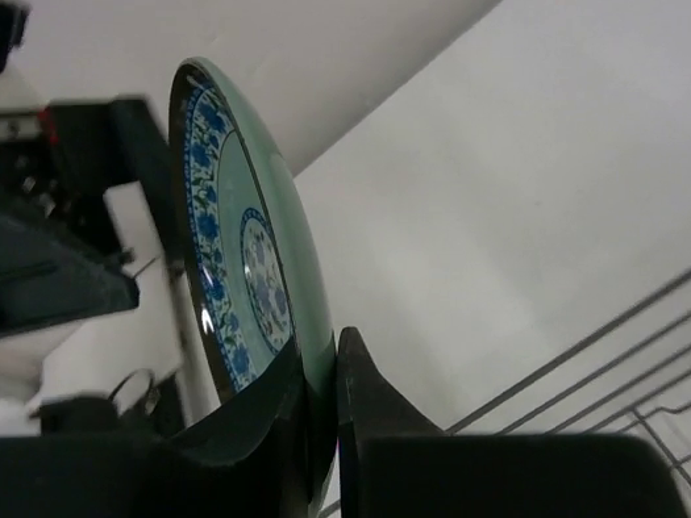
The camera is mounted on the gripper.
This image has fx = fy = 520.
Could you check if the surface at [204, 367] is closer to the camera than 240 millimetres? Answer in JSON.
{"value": false}
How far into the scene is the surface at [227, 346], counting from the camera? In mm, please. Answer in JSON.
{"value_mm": 230}
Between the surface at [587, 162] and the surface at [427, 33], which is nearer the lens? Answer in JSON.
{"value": "surface at [587, 162]"}
